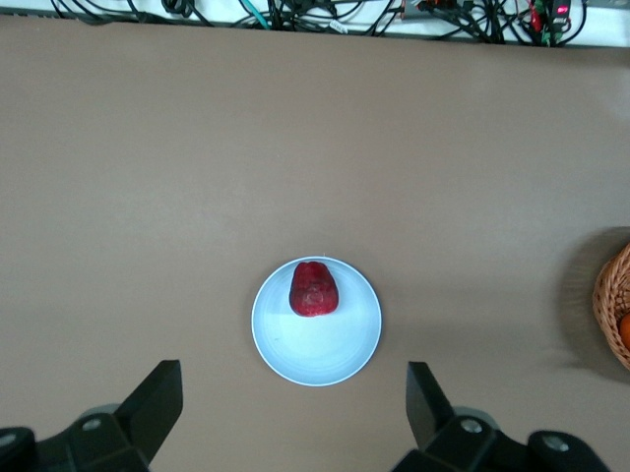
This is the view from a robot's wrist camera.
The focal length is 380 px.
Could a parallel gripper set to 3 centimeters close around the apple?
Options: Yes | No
No
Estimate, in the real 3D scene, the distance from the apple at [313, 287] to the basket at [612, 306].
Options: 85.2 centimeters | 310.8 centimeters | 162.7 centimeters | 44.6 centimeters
44.6 centimeters
